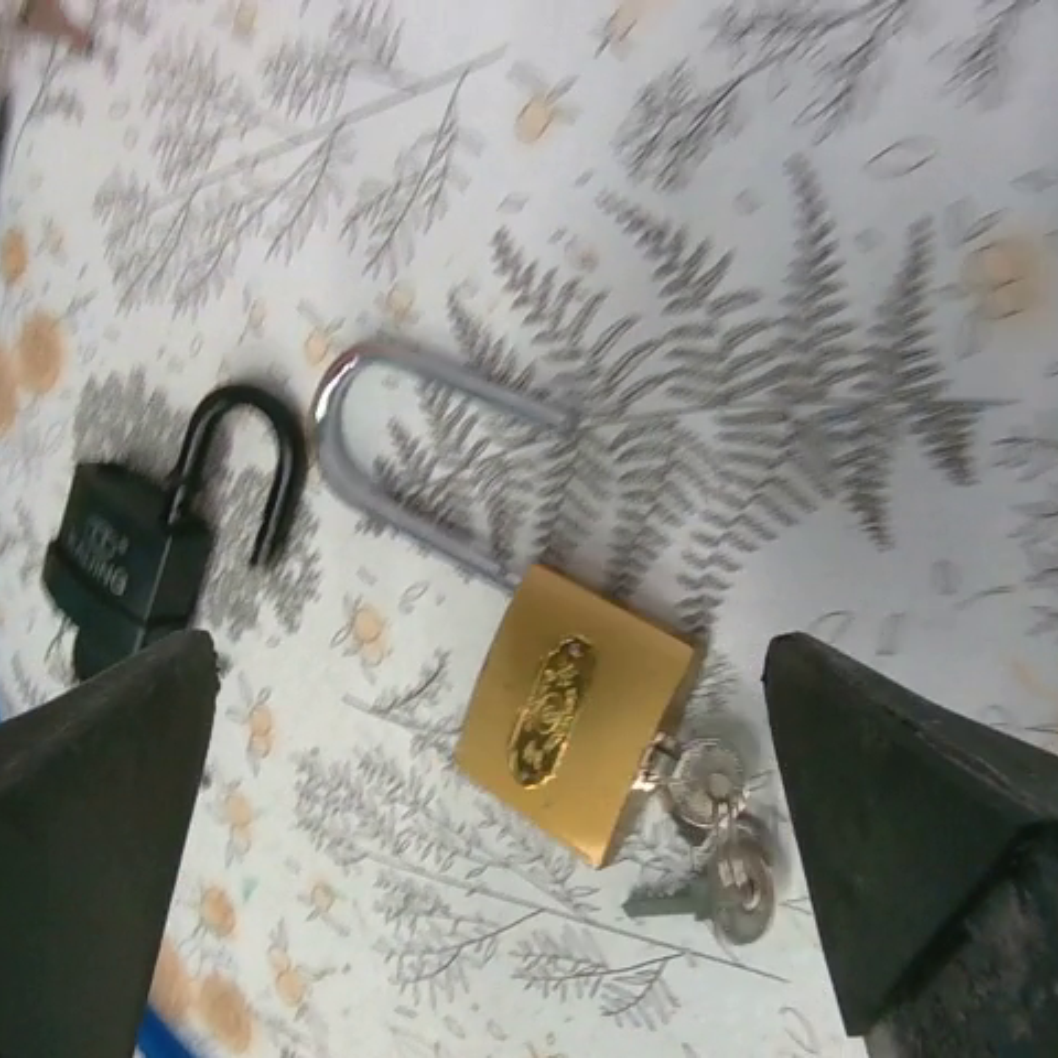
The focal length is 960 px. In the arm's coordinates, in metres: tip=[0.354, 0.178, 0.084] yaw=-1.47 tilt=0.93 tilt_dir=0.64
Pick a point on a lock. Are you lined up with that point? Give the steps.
Lock: pixel (587, 671)
Going straight down, the gripper lands at: (691, 589)
Error right in the image ≈ -0.020 m
Error up in the image ≈ -0.018 m
Image right, in the arm's axes = (cos(yaw), sin(yaw)) = (cos(-1.47), sin(-1.47)) = (0.101, -0.995)
Image up, in the arm's axes = (-sin(yaw), cos(yaw)) = (0.995, 0.101)
Move = error right × image right + error up × image up = -0.020 × (0.101, -0.995) + (-0.018) × (0.995, 0.101) = (-0.020, 0.018) m
Target = tip + move = (0.354, 0.178) + (-0.020, 0.018) = (0.334, 0.196) m
Length of the move = √((-0.020)² + 0.018²) = 0.027 m
Lined up (within 0.02 m)? 0.027 ≥ 0.02, so no
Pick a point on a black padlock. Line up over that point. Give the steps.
Black padlock: pixel (126, 556)
Going straight down, the gripper lands at: (691, 589)
Error right in the image ≈ -0.175 m
Error up in the image ≈ -0.001 m
Image right, in the arm's axes = (cos(yaw), sin(yaw)) = (cos(-1.47), sin(-1.47)) = (0.101, -0.995)
Image up, in the arm's axes = (-sin(yaw), cos(yaw)) = (0.995, 0.101)
Move = error right × image right + error up × image up = -0.175 × (0.101, -0.995) + (-0.001) × (0.995, 0.101) = (-0.019, 0.174) m
Target = tip + move = (0.354, 0.178) + (-0.019, 0.174) = (0.335, 0.352) m
Length of the move = √((-0.019)² + 0.174²) = 0.175 m
Lined up before the move (within 0.02 m)? 0.175 ≥ 0.02, so no
